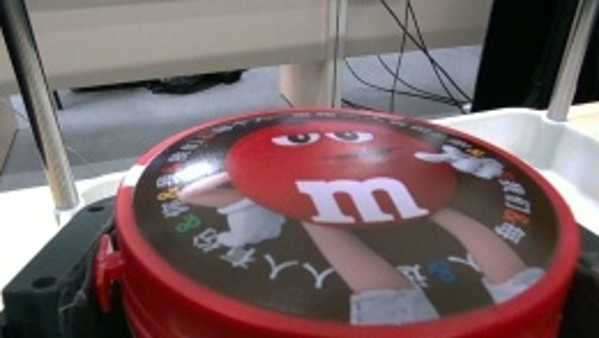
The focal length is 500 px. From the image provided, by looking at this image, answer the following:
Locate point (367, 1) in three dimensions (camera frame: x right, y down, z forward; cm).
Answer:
(23.7, -59.4, 181.0)

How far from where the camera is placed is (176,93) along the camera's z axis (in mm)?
2176

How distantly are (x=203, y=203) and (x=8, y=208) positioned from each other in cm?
36.5

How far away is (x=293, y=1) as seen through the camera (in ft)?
5.459

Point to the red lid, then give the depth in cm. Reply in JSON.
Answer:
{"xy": [342, 214], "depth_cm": 7.3}

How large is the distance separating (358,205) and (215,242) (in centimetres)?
2.2

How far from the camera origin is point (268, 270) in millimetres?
61

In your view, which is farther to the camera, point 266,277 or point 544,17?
point 544,17

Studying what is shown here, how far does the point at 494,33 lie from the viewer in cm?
147.0

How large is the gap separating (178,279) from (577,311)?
5.8cm

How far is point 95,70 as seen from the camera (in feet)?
4.882

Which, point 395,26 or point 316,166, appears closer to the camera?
point 316,166

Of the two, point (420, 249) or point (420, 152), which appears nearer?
point (420, 249)

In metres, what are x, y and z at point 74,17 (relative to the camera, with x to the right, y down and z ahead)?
(-0.636, -0.429, 1.393)

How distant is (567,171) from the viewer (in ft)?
1.117

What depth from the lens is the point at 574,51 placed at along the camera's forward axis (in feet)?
1.047

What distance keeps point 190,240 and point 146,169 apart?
0.073 feet

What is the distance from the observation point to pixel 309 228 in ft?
0.228

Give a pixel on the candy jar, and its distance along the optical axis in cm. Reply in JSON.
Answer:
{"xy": [349, 267], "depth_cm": 6.2}
